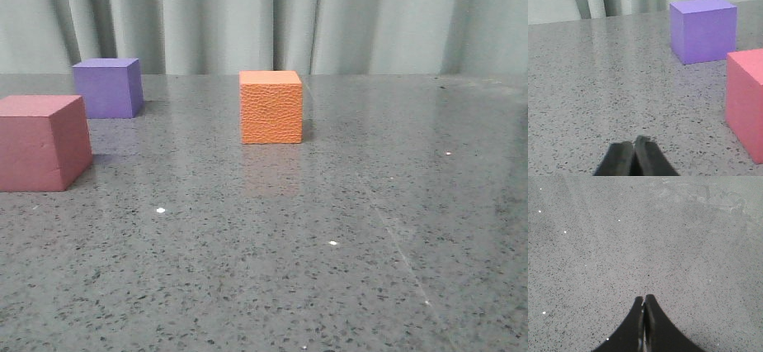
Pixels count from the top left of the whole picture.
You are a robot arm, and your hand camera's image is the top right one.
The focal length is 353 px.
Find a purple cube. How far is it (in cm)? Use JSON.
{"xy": [703, 29], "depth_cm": 38.7}
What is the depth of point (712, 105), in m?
0.310
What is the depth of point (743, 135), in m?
0.251
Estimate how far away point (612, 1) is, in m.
0.658
